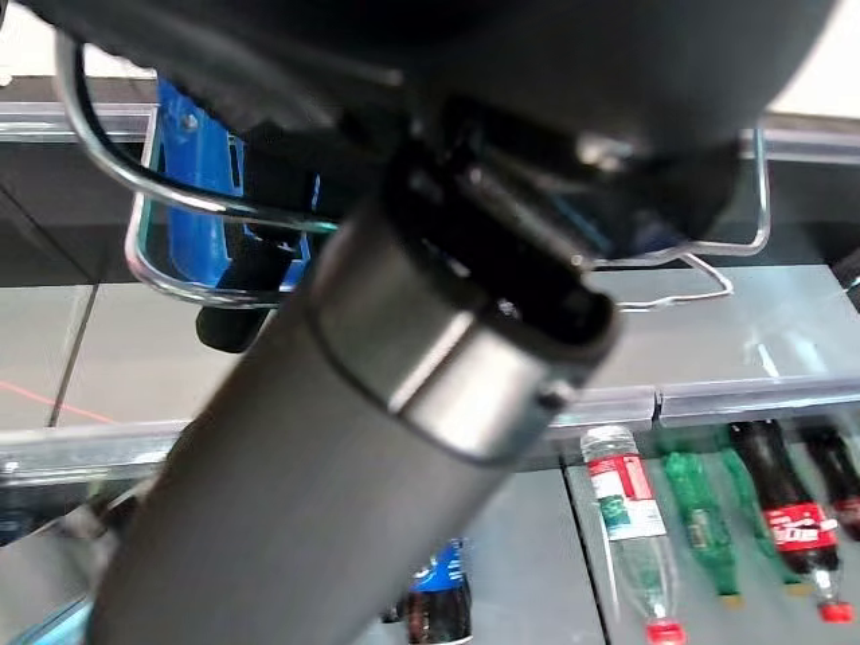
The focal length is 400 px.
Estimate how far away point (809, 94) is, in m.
0.74
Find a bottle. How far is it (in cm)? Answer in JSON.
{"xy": [801, 531], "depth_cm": 45.1}
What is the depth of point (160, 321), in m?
0.72
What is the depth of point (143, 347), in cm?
69.4
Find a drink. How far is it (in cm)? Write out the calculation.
Position in the image: (708, 538)
Edges: (686, 535), (723, 522)
Apparent size = √((723 - 686)² + (535 - 522)²) = 39 px
Actual size ≈ 5.8 cm
Depth = focal length · actual size / apparent size = 400 · 5.8 / 39 = 59.5 cm
